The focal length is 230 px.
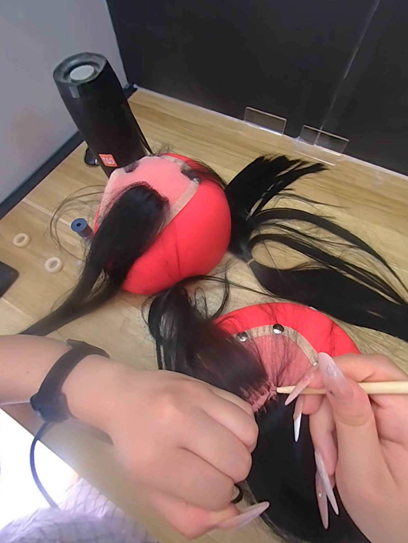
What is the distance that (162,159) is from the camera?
27.4 cm

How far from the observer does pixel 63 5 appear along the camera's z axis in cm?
35.5

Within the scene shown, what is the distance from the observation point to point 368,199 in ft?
1.267

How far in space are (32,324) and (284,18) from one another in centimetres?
71.7

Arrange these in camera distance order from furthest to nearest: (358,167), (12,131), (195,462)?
(358,167) → (12,131) → (195,462)

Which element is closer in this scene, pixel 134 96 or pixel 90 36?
pixel 90 36

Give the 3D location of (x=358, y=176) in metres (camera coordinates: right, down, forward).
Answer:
(0.267, -0.164, 0.404)

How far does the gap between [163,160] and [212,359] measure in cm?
22.4

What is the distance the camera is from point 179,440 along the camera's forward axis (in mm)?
132

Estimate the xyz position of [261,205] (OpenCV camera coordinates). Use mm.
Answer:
(95, -110, 389)

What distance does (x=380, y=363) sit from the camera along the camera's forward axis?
0.131m

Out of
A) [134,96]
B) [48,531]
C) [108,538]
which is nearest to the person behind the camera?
[48,531]

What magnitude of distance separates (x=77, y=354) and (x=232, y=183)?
0.336m

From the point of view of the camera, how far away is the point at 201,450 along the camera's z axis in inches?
5.14

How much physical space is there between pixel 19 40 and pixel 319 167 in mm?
476

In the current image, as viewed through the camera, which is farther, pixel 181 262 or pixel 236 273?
pixel 236 273

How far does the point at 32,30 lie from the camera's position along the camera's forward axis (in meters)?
0.326

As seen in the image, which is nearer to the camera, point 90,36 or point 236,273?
point 236,273

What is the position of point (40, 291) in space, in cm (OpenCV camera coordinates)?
(-24.3, 3.0, 34.9)

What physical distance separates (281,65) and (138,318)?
1.994 feet

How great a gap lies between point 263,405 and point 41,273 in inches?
13.98

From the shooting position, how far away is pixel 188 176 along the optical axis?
264mm

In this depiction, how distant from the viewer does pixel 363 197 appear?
388 millimetres
